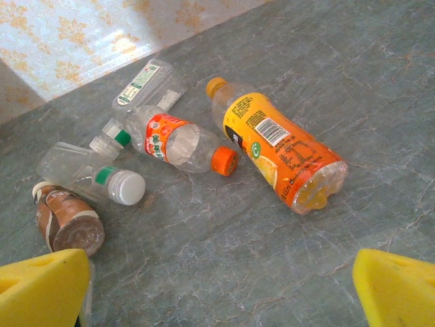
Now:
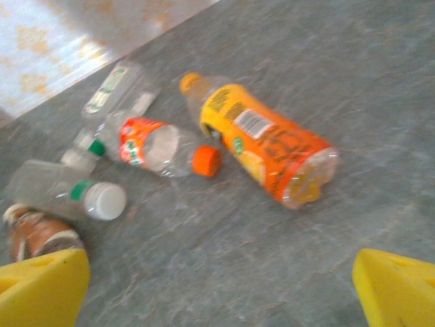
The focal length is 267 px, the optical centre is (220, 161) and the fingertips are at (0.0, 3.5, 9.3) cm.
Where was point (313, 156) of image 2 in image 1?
[324, 167]
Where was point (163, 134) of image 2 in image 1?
[186, 132]
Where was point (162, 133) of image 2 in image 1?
[186, 131]
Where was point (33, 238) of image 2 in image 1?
[60, 213]
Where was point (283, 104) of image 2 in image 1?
[301, 116]
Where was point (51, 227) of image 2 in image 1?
[76, 205]
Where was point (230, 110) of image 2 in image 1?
[251, 117]
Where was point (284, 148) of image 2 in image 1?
[298, 157]
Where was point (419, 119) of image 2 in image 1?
[429, 144]
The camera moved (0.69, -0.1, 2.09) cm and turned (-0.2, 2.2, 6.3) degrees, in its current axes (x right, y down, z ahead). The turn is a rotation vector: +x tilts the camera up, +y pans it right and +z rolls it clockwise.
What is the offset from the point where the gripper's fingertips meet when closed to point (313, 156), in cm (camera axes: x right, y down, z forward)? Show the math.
Match in image 1: (324, 167)
Lens distortion: small
With the camera's turn undone = (324, 167) rotated by (0.2, -2.2, -6.3) degrees = (312, 155)
Shift in x = 312 - 313 = -1 px, too small to triangulate
Depth ≈ 19.0 cm
Right of the camera = (x - centre x) * depth / focal length = (313 - 220) * 19.0 / 267 = 6.6 cm
Down from the camera = (y - centre y) * depth / focal length = (156 - 161) * 19.0 / 267 = -0.4 cm
Offset = (right, down, depth) - fingertips = (6.6, -0.4, 19.0) - (0.0, 3.5, 9.3) = (6.6, -3.9, 9.7) cm
Is that point where the fingertips would close? no
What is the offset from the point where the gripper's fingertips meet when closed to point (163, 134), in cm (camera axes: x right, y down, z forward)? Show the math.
Match in image 1: (186, 132)
Lens distortion: small
With the camera's turn undone = (186, 132) rotated by (0.2, -2.2, -6.3) degrees = (172, 135)
Shift in x = 172 - 163 = 9 px, too small to triangulate
Depth ≈ 28.5 cm
Right of the camera = (x - centre x) * depth / focal length = (163 - 220) * 28.5 / 267 = -6.1 cm
Down from the camera = (y - centre y) * depth / focal length = (134 - 161) * 28.5 / 267 = -2.9 cm
Offset = (right, down, depth) - fingertips = (-6.1, -2.9, 28.5) - (0.0, 3.5, 9.3) = (-6.1, -6.4, 19.2) cm
Is that point where the fingertips would close? no
